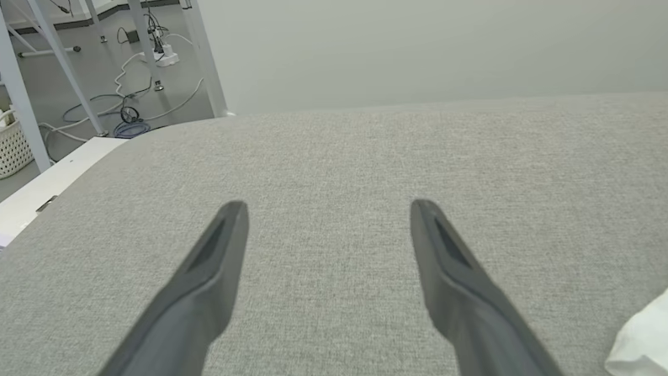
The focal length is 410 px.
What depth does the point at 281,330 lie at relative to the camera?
21.2 centimetres

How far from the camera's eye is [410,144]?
341 millimetres

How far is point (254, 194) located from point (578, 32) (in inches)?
20.77

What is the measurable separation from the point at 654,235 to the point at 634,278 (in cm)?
3.8

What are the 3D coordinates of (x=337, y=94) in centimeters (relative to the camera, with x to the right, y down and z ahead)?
(0.6, -15.5, 68.0)

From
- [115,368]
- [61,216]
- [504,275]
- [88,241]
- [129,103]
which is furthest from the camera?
[129,103]

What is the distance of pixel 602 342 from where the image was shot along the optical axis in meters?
0.188

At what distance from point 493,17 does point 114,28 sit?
8.447ft

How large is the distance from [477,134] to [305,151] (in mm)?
143

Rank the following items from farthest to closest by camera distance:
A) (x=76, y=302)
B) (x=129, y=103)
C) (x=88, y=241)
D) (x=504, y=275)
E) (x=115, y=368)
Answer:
(x=129, y=103) → (x=88, y=241) → (x=76, y=302) → (x=504, y=275) → (x=115, y=368)

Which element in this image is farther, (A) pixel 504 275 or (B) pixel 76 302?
(B) pixel 76 302

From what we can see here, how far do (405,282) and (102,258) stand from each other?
207 mm

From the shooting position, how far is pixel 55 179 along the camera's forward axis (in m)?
0.751

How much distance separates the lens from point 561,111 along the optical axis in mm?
369

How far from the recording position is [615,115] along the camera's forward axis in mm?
351

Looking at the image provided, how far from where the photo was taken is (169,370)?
0.063 m

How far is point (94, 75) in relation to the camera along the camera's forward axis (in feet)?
5.873

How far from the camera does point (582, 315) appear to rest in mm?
199

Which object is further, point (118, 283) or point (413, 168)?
point (413, 168)

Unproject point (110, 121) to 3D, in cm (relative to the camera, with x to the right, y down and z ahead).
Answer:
(-76.3, -22.8, 135.5)

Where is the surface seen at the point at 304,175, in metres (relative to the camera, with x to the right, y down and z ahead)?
(-0.023, -0.010, 0.319)

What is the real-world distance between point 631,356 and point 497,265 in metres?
0.071

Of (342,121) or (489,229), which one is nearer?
(489,229)
